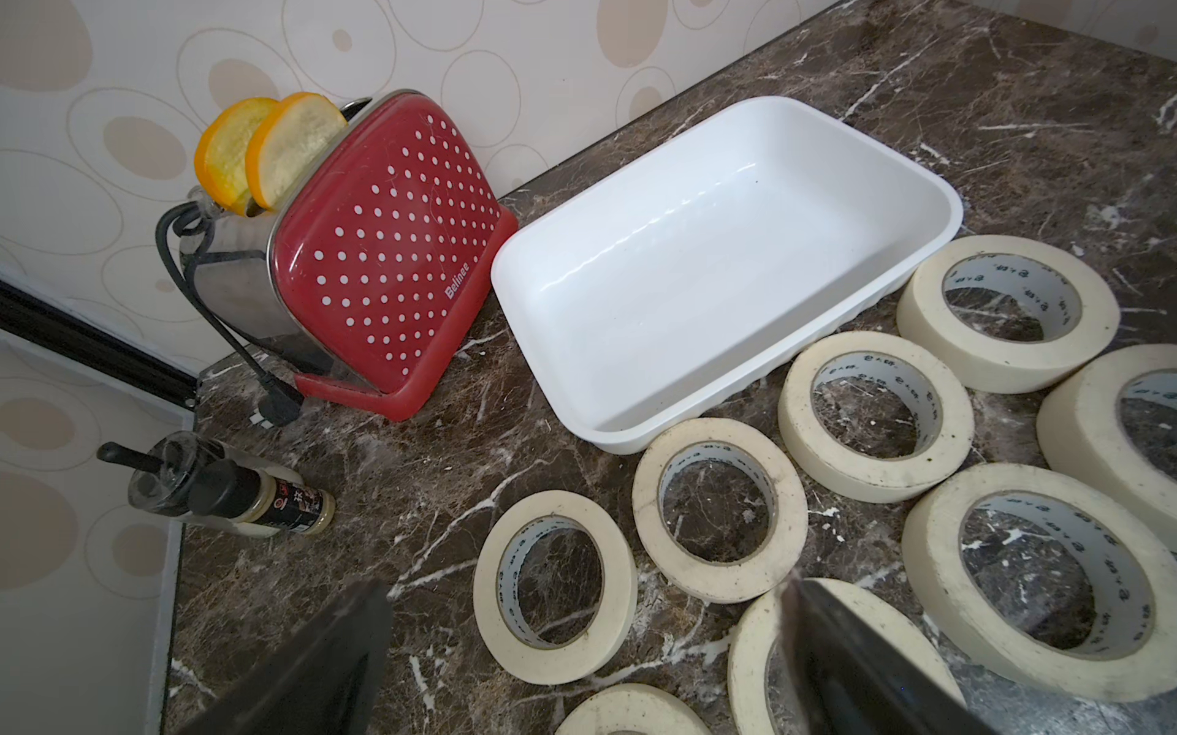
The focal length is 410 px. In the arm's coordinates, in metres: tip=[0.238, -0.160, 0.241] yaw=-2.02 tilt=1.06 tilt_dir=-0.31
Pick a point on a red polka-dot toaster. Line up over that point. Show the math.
Red polka-dot toaster: at (390, 231)
Spot straight below the gripper: (665, 632)
Offset right in the image ≈ -0.193 m
Offset up in the image ≈ 0.274 m
Image right, in the arm's axes = (cos(yaw), sin(yaw)) = (cos(-2.02), sin(-2.02)) = (-0.434, -0.901)
Image up, in the arm's axes = (-sin(yaw), cos(yaw)) = (0.901, -0.434)
Move = offset right × image right + offset up × image up = -0.193 × (-0.434, -0.901) + 0.274 × (0.901, -0.434) = (0.331, 0.055) m
Goal = tip + move = (0.238, -0.160) + (0.331, 0.055) = (0.569, -0.105) m
Length of the move = √(0.331² + 0.055²) = 0.336 m
Lined up before the move (within 0.02 m)? 0.336 ≥ 0.02, so no
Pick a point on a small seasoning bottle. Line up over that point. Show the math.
Small seasoning bottle: at (239, 493)
Spot straight below the gripper: (665, 632)
Offset right in the image ≈ -0.310 m
Offset up in the image ≈ 0.086 m
Image right, in the arm's axes = (cos(yaw), sin(yaw)) = (cos(-2.02), sin(-2.02)) = (-0.434, -0.901)
Image up, in the arm's axes = (-sin(yaw), cos(yaw)) = (0.901, -0.434)
Move = offset right × image right + offset up × image up = -0.310 × (-0.434, -0.901) + 0.086 × (0.901, -0.434) = (0.212, 0.242) m
Goal = tip + move = (0.238, -0.160) + (0.212, 0.242) = (0.450, 0.082) m
Length of the move = √(0.212² + 0.242²) = 0.322 m
Lined up before the move (within 0.02 m)? 0.322 ≥ 0.02, so no
